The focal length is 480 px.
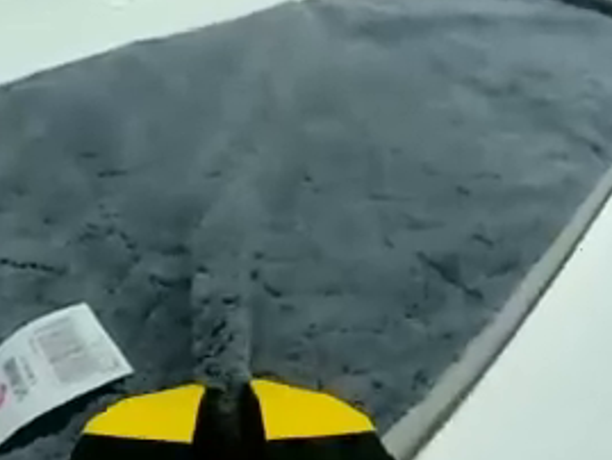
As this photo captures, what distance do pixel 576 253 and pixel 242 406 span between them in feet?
0.466

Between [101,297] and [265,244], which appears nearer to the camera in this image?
[101,297]

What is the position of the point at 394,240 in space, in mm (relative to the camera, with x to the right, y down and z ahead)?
(33, 4, 177)

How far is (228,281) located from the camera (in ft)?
0.502

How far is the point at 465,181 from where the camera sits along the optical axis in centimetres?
20.6

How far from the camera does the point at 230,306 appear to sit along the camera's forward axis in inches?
5.67

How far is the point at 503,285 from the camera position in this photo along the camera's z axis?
0.526 feet

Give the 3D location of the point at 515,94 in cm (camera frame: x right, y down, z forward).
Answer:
(13.3, -7.9, 27.3)

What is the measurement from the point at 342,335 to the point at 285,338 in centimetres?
1.7

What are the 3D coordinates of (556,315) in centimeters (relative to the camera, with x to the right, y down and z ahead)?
(8.8, 3.1, 15.1)

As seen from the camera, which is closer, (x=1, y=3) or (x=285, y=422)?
(x=285, y=422)

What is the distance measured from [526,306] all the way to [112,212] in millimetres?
157

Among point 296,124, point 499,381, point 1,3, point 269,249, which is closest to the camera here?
point 499,381

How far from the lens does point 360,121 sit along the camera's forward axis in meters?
0.243

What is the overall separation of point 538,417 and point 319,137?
15.8cm

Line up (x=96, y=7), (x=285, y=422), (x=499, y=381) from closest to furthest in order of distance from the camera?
(x=285, y=422), (x=499, y=381), (x=96, y=7)

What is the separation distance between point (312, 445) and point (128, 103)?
220 mm

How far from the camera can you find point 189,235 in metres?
0.170

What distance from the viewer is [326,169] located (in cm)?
21.0

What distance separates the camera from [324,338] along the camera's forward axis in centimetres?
14.3

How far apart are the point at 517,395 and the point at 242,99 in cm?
20.1

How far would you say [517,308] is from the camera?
0.153 meters

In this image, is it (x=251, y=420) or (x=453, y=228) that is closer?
(x=251, y=420)
